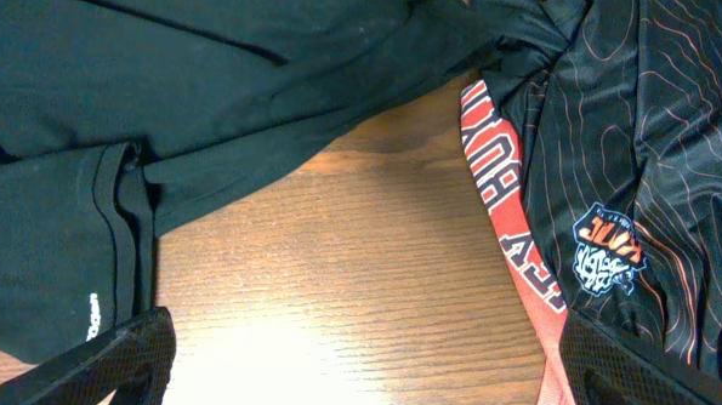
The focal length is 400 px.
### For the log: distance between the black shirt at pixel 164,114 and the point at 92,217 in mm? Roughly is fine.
88 mm

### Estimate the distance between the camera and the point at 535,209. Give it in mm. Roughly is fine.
261 mm

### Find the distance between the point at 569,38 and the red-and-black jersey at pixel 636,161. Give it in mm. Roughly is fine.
96 mm

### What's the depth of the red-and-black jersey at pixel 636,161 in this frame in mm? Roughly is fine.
265 mm

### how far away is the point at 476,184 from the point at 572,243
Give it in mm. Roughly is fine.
73 mm

